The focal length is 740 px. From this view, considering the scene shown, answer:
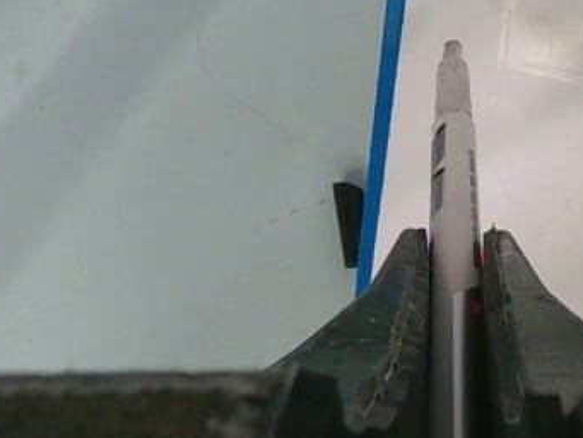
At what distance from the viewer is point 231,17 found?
0.413 metres

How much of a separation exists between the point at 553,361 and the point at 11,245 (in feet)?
1.258

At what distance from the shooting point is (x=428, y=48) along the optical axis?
0.733 ft

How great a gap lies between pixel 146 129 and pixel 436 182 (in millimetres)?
287

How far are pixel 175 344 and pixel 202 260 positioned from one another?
4.2 centimetres

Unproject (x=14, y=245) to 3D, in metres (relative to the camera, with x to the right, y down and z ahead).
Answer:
(-0.139, 0.012, 0.424)

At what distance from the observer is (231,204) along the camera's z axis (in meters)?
0.391

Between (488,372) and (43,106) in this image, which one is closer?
(488,372)

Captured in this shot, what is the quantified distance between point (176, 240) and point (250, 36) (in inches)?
4.51

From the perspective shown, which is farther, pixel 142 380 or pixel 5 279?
pixel 5 279

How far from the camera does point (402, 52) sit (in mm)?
228

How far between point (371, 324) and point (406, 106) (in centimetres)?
15.4

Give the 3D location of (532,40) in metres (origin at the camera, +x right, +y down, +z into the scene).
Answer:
(0.070, -0.052, 0.205)

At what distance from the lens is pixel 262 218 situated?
385 mm

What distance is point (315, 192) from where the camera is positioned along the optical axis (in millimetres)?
379

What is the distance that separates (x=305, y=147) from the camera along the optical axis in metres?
0.385

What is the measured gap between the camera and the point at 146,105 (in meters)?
0.418

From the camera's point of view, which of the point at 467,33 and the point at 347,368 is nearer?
the point at 347,368

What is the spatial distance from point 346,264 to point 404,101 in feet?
0.454

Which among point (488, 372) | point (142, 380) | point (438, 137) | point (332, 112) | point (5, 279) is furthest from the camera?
point (5, 279)

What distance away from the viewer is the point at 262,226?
38.4 centimetres

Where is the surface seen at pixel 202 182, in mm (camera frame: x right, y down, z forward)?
(-43, -20, 398)

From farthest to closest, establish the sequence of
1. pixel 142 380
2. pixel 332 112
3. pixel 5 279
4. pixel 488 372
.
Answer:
pixel 5 279 → pixel 332 112 → pixel 488 372 → pixel 142 380
